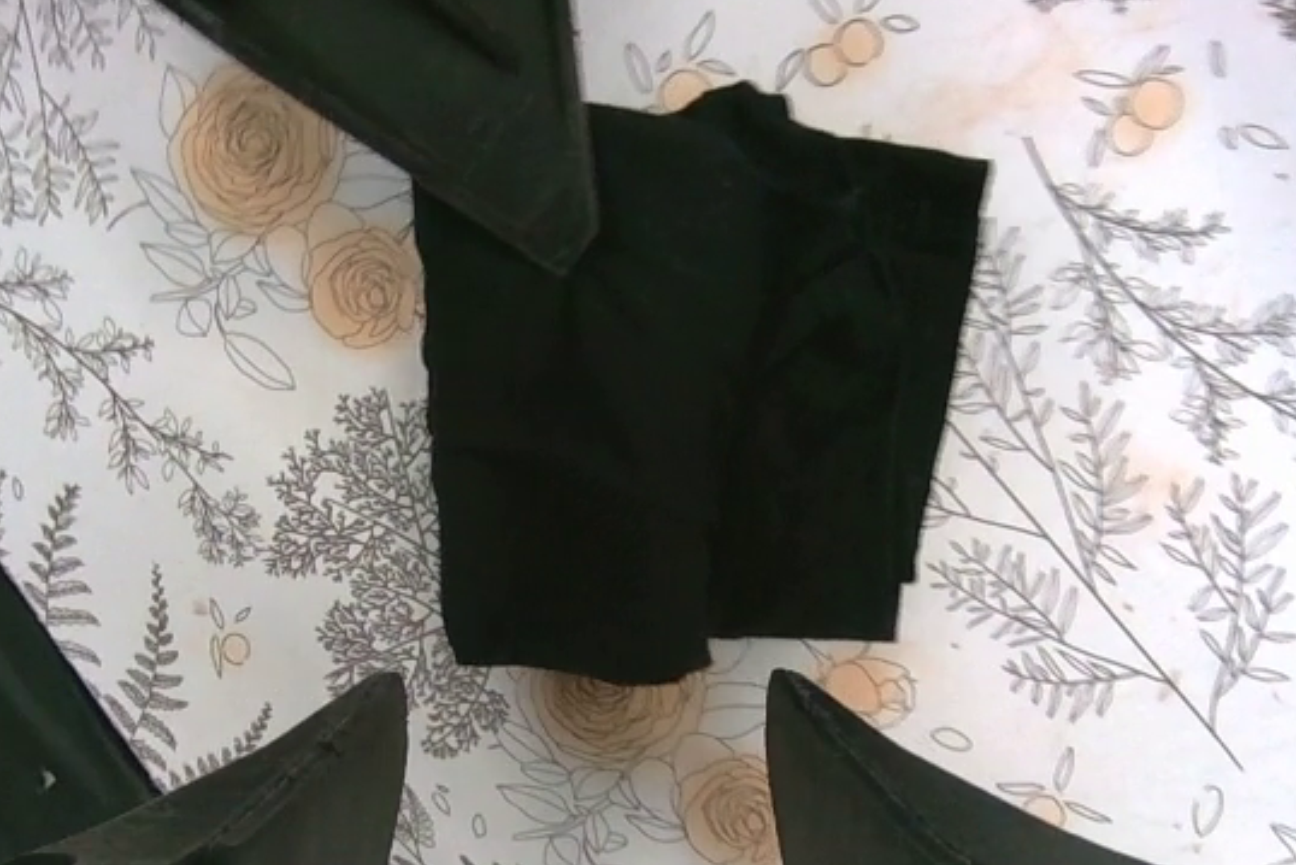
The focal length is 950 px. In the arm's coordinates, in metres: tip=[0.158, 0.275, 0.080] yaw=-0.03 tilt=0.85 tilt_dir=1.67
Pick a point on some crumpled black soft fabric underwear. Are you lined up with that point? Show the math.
Crumpled black soft fabric underwear: pixel (690, 398)
Where the gripper would land if lowered vertically: (607, 673)
Offset right in the picture ≈ 0.014 m
Offset up in the picture ≈ 0.051 m
Picture right, in the arm's axes = (cos(yaw), sin(yaw)) = (cos(-0.03), sin(-0.03)) = (1.000, -0.030)
Picture up, in the arm's axes = (-sin(yaw), cos(yaw)) = (0.030, 1.000)
Move = offset right × picture right + offset up × picture up = 0.014 × (1.000, -0.030) + 0.051 × (0.030, 1.000) = (0.016, 0.051) m
New position = tip + move = (0.158, 0.275) + (0.016, 0.051) = (0.174, 0.326) m
Distance to move = √(0.016² + 0.051²) = 0.053 m
Lined up (within 0.02 m)? 0.053 ≥ 0.02, so no
